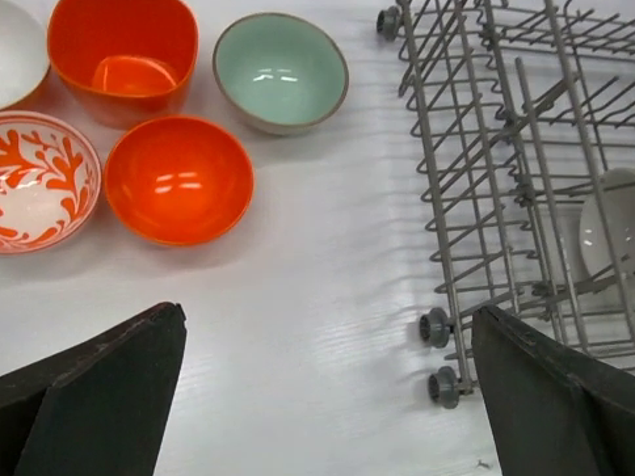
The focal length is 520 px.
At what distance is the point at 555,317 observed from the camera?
46.2 centimetres

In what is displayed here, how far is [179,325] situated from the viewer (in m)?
0.15

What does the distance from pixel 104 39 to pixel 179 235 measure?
0.20m

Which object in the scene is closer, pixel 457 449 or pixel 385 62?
pixel 457 449

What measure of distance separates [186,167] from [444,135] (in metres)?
0.23

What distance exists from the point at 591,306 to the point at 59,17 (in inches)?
20.90

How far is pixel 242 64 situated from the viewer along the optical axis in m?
0.48

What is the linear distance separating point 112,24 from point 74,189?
153 millimetres

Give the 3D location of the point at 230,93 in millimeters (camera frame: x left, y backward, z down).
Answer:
(77, -467, -128)

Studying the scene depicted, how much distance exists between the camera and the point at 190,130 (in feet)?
1.42

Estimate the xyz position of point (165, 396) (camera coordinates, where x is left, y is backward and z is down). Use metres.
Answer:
(0.040, -0.136, 0.042)

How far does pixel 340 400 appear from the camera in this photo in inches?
16.68

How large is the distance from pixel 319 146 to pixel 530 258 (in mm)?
230

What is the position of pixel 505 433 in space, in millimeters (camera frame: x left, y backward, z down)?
(-44, -116, 46)

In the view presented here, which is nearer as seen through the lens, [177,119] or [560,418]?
[560,418]

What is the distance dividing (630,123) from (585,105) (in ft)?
0.17

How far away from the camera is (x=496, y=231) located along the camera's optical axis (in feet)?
1.62

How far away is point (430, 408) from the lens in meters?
0.43

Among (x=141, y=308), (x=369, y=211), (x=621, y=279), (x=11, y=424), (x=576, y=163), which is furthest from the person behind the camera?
(x=576, y=163)

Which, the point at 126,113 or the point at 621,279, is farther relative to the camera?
the point at 126,113

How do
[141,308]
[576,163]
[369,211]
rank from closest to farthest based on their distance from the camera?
[141,308] → [369,211] → [576,163]

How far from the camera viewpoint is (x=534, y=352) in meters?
0.10

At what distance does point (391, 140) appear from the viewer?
0.52 m
